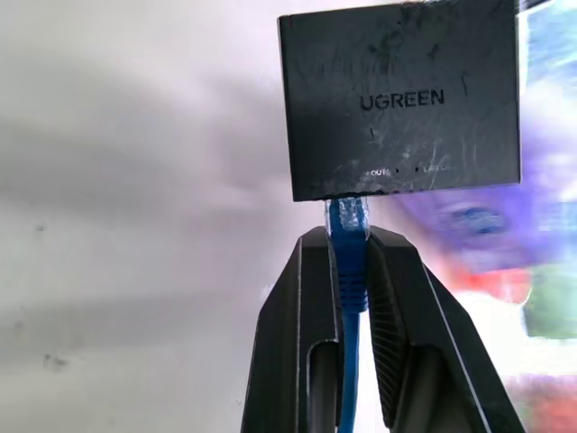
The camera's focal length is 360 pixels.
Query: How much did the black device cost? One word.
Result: Unknown
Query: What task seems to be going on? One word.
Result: Unplugging
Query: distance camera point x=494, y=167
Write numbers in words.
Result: Seven centimetres.
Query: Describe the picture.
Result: Black gripper fingers hold a blue cable connected to a scuffed black UGREEN box above a pale surface, with blurry colourful items to the right.
